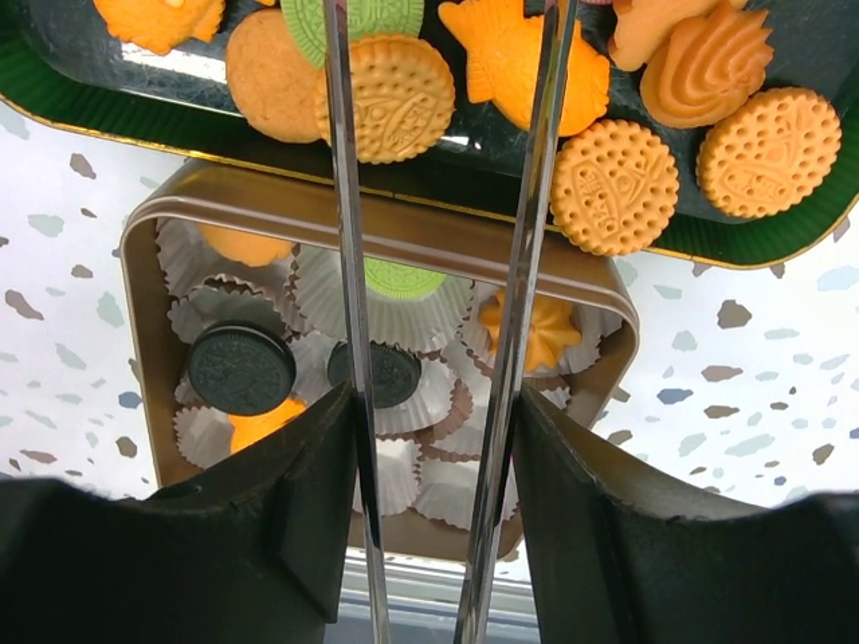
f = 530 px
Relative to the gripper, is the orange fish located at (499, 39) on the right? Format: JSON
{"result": true}

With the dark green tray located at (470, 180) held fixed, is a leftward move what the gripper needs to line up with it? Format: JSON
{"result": false}

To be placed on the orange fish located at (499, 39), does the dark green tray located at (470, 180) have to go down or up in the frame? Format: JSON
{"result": "up"}

